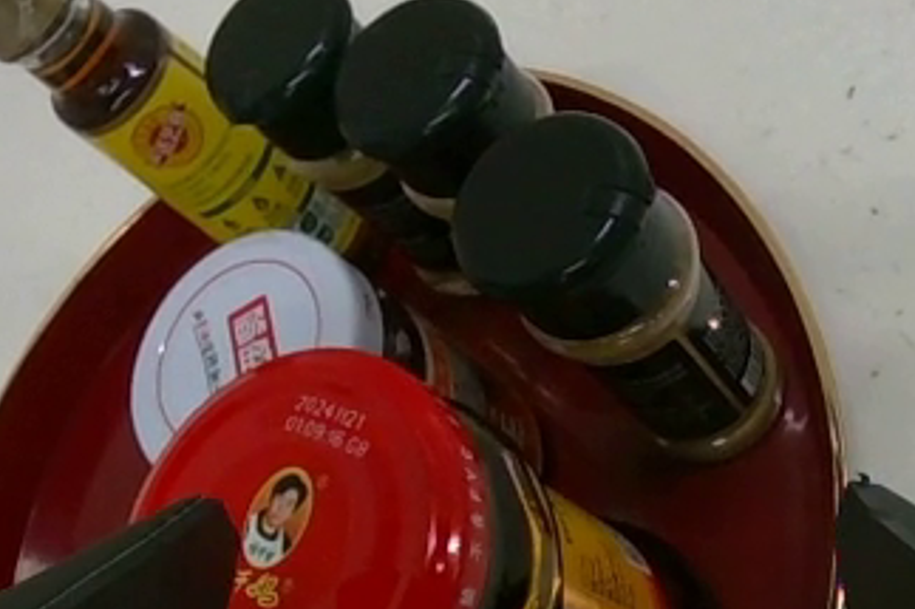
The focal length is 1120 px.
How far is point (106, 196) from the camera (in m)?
0.45
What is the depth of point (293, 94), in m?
0.26
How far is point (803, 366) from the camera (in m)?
0.28
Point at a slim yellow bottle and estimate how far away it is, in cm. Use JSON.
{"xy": [126, 80], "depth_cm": 28.0}
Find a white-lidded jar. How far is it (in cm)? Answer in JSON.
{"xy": [270, 293], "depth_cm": 24.4}
